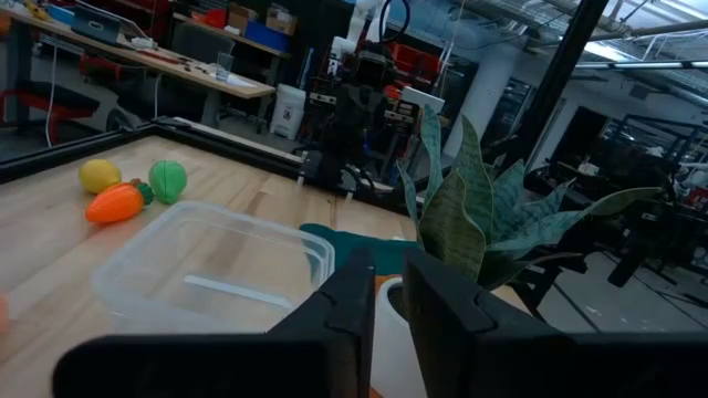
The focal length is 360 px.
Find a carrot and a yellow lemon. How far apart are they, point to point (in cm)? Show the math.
Carrot: at (118, 203), depth ≈ 40.2 cm
Yellow lemon: at (100, 173), depth ≈ 44.1 cm
Offset across the image ≈ 6.3 cm
Depth offset = 44.1 - 40.2 = 3.9 cm
Total distance = √(offset across the image² + depth offset²) = √(6.3² + 3.9²) = 7.4 cm
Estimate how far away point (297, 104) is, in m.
4.35
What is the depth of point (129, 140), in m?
0.64
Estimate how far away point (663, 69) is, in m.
4.10
